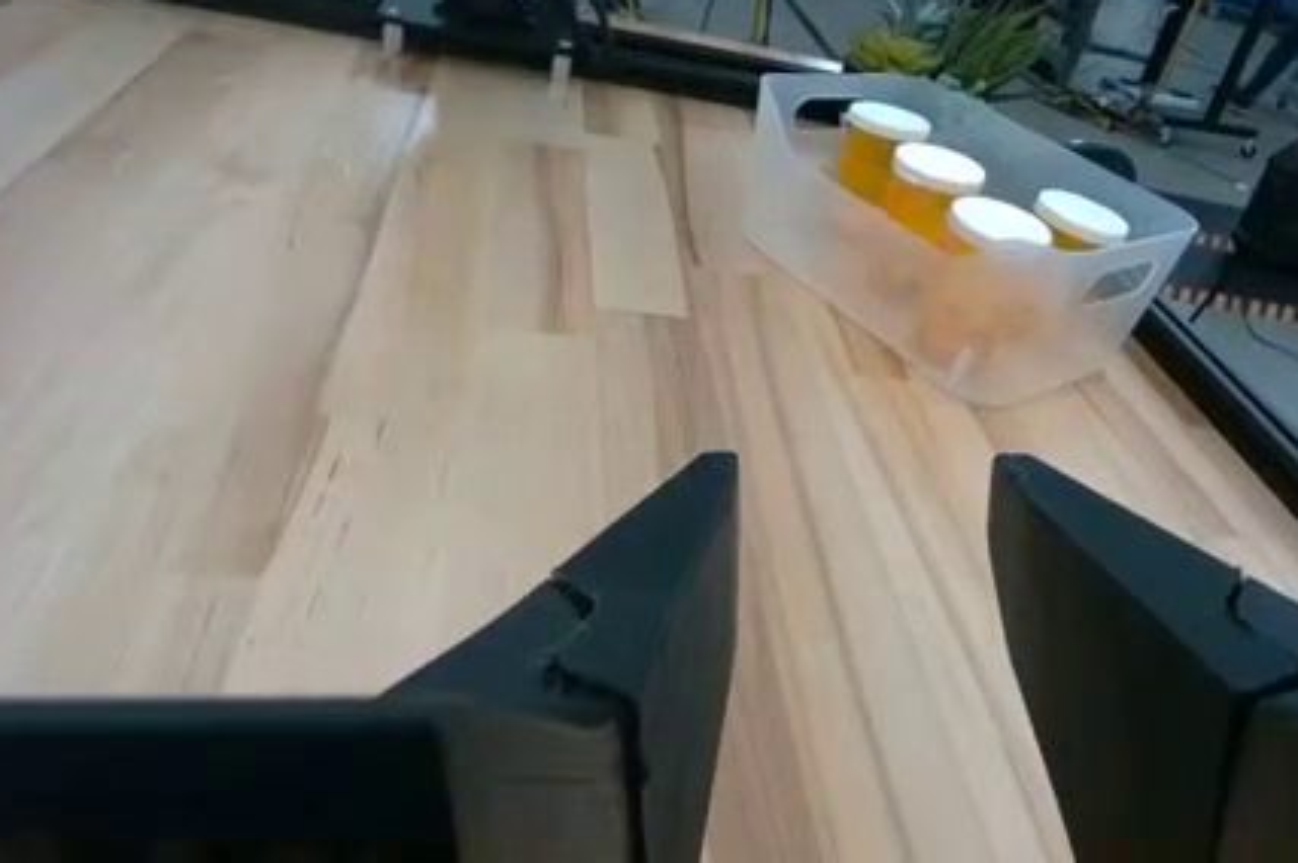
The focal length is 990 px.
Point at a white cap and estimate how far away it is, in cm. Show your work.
Pixel: (1083, 220)
Opposite edges: (1036, 199), (1126, 237)
Size in the image = sqrt((1126 - 1036)**2 + (237 - 199)**2) = 98 px
Actual size ~ 4.6 cm
Depth = focal length * actual size / size in the image = 990 * 4.6 / 98 = 46.5 cm
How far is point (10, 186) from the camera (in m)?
0.387
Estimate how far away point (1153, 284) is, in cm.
49.3
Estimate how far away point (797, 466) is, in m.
0.361
